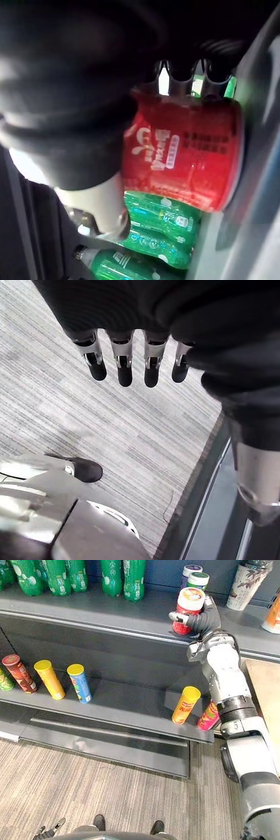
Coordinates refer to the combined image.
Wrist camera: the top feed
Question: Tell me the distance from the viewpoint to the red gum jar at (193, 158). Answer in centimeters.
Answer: 8.5 centimeters.

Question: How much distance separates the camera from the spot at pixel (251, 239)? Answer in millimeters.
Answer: 61 millimeters.

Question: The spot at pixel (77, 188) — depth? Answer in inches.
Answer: 2.7 inches.

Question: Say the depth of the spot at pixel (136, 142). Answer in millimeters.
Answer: 87 millimeters.

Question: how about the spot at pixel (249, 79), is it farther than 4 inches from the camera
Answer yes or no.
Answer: Yes.

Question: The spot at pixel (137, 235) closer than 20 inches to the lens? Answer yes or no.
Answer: Yes.

